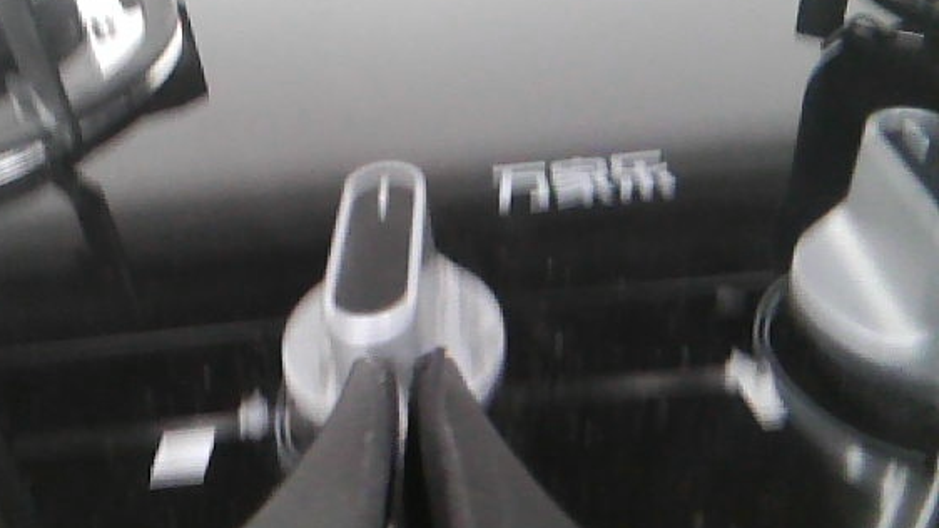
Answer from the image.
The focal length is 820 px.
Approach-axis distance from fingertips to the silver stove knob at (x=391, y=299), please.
20mm
